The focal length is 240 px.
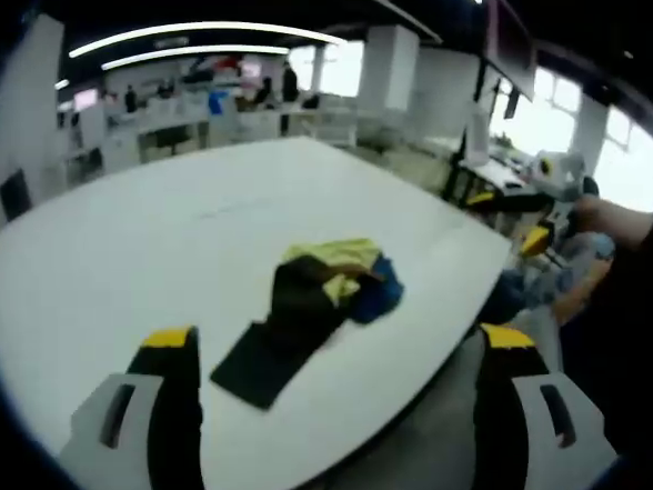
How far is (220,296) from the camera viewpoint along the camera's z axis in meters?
0.362

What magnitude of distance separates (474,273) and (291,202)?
1.652 feet

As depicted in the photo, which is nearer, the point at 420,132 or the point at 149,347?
the point at 149,347

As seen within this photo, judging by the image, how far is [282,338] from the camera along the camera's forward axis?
305 millimetres

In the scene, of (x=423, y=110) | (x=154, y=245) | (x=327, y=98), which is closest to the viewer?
(x=154, y=245)

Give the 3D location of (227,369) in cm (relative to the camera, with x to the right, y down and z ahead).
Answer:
(-13.2, 16.6, 26.2)

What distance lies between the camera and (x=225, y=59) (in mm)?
4336

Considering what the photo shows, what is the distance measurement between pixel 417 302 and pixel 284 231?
1.040 ft

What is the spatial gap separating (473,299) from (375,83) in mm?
4490

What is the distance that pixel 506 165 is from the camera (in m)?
1.319

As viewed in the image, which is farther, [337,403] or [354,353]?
[354,353]

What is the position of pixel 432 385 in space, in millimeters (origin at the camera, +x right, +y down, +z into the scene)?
(151, 208, 277)

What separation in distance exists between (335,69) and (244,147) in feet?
17.311

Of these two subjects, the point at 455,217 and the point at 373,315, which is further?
the point at 455,217

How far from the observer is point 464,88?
10.723ft

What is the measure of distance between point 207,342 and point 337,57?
6275 millimetres

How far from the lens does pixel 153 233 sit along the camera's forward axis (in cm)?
45.5

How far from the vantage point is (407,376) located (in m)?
0.284

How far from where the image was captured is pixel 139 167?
2.487ft

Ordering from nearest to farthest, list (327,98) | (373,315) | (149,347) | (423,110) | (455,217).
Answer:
(149,347), (373,315), (455,217), (327,98), (423,110)

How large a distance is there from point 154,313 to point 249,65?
559.8cm

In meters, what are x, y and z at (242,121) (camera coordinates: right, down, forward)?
(-0.851, -1.209, 2.021)

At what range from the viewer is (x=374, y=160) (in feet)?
11.348
